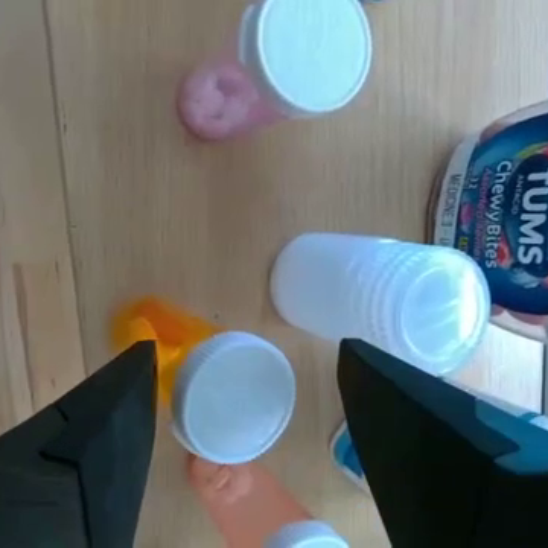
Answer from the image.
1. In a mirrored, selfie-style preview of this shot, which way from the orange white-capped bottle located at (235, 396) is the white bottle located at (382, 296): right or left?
Left
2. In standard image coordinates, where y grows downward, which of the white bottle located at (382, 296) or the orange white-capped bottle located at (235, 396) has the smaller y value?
The white bottle
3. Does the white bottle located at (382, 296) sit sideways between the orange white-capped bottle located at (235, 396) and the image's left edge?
No
